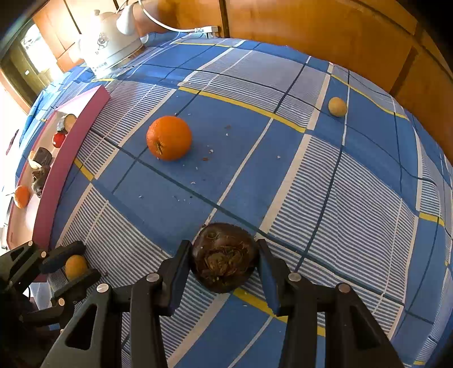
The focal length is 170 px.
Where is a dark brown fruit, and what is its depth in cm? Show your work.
Position in the image: (223, 264)
Opposite edges: (192, 256), (257, 259)
Span in the image = √((257 - 192)² + (259 - 256)²) = 65 px
Actual span ≈ 4.1 cm
Distance from the camera = focal length · actual span / span in the image = 170 · 4.1 / 65 = 10.7 cm
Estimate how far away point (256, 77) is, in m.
0.187
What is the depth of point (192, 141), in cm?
15.9
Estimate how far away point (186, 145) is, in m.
0.136
